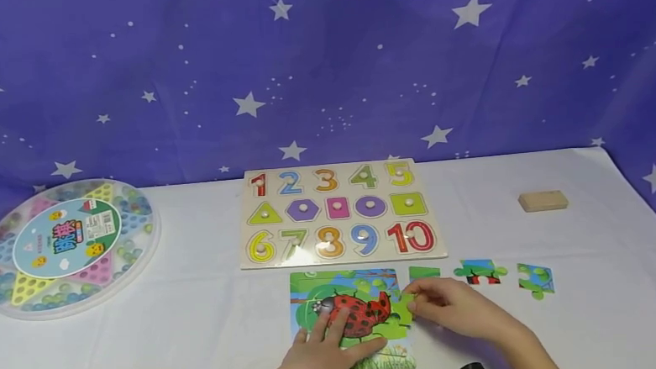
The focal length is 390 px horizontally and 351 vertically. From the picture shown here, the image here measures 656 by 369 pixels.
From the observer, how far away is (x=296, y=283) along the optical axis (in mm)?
538

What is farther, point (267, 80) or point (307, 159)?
point (307, 159)

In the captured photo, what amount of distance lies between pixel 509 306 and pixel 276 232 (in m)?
0.331

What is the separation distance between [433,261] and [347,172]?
22.1 cm

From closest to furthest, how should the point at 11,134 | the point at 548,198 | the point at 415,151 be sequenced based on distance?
1. the point at 11,134
2. the point at 548,198
3. the point at 415,151

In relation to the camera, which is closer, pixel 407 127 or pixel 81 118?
pixel 81 118

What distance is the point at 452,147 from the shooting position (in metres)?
0.721

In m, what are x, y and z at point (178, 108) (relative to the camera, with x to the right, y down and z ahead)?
(-0.227, -0.129, 0.590)

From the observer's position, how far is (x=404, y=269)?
55.7cm

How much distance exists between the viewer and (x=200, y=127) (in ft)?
2.008

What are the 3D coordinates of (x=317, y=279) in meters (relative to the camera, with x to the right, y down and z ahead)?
(-0.014, 0.147, 0.542)

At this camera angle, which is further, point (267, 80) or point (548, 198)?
point (548, 198)

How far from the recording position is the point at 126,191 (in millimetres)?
646

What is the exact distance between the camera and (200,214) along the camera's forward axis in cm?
61.7

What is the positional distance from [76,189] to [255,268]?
0.370 metres

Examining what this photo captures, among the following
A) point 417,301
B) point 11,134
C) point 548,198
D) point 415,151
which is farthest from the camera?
point 415,151

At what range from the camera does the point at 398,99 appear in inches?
25.00

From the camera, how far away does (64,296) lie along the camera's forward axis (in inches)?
19.68

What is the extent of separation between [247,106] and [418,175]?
31.1 centimetres

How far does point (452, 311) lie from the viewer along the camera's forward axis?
437 mm

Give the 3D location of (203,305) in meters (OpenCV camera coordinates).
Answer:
(-0.170, 0.182, 0.510)

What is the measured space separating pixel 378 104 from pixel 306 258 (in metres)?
0.288

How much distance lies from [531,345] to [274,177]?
44.8 cm
